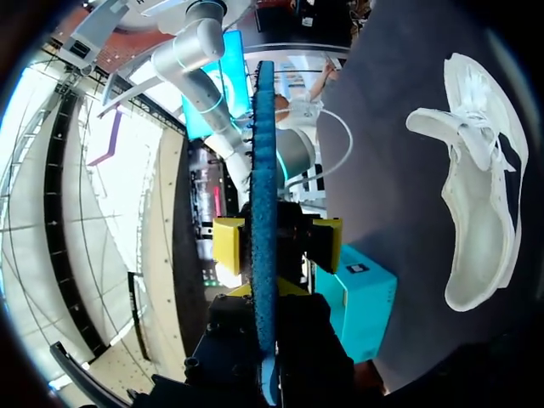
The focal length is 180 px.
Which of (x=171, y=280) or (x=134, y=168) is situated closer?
(x=134, y=168)

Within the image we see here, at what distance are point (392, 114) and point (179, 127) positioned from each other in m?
6.720

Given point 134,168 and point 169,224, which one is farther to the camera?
point 169,224

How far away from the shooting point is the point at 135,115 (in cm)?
337.0

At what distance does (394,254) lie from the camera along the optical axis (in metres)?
0.351

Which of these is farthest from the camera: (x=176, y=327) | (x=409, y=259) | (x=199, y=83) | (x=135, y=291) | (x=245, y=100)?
(x=176, y=327)

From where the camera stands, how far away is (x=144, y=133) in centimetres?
395.9

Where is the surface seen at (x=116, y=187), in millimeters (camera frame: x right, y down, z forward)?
(-3939, -529, 3308)

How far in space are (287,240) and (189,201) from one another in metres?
6.652

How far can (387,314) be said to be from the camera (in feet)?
1.086

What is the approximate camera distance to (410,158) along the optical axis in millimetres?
271

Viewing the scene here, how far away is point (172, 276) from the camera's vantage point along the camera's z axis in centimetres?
464.0

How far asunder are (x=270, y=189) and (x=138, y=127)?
5.611 m

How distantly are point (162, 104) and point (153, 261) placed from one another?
4.217m

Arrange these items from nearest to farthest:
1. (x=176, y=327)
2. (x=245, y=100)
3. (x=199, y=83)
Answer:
(x=199, y=83) < (x=245, y=100) < (x=176, y=327)

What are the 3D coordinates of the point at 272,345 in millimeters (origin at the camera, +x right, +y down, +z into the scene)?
(1, 59, 61)

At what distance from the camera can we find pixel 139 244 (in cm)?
409.4

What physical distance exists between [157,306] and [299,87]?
21.145 feet

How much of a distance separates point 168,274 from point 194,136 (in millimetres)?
4722

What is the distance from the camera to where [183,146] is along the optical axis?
5.835m

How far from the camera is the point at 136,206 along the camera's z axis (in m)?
4.049

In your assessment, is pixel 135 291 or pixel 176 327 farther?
pixel 176 327

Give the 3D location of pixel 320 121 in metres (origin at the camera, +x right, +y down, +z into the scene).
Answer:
(0.264, -0.452, 0.842)
